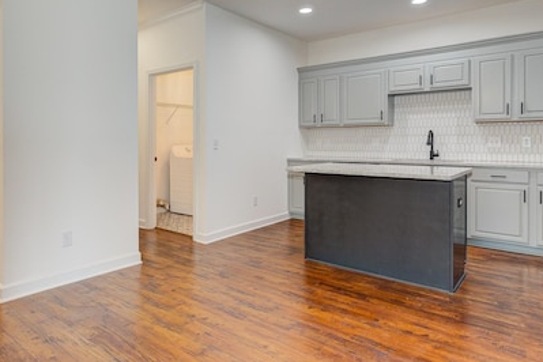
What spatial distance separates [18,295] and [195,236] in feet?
6.84

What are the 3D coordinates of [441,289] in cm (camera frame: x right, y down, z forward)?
(130, 83, 340)

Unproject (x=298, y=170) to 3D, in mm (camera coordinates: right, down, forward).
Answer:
(233, -108, 3776)

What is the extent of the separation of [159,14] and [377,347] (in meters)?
4.32

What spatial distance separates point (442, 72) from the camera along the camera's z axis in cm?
508

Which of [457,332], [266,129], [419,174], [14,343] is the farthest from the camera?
[266,129]

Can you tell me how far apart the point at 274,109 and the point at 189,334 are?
3786 mm

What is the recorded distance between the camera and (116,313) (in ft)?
8.77

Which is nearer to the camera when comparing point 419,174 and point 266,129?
point 419,174

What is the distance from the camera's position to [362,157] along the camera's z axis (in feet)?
19.7

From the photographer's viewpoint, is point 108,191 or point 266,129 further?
point 266,129

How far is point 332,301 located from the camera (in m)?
3.09

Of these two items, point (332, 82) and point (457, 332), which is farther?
point (332, 82)

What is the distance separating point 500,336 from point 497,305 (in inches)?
21.5

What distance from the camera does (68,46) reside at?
9.79ft

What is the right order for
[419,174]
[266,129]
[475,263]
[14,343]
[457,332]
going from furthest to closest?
[266,129]
[475,263]
[419,174]
[457,332]
[14,343]

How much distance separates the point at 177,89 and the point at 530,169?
5.04 meters

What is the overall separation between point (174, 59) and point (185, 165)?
1873 mm

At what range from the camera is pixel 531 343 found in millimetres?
2642

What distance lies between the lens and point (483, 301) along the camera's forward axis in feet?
10.7

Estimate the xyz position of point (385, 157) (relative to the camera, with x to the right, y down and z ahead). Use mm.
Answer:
(1584, -366, 5881)

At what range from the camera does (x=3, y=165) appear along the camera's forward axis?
266cm

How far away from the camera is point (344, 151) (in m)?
6.17
